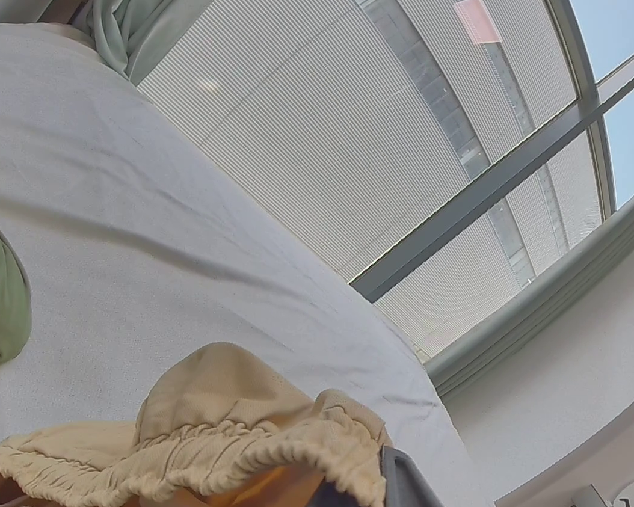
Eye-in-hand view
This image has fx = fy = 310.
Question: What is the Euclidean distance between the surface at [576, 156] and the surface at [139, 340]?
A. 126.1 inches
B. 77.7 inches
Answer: B

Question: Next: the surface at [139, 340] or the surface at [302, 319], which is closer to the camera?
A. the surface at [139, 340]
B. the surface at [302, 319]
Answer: A

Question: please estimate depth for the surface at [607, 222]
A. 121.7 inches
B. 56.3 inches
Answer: B

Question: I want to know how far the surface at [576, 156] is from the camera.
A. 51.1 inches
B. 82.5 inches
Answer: A

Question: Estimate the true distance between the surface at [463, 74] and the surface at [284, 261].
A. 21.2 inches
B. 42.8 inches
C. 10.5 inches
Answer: B

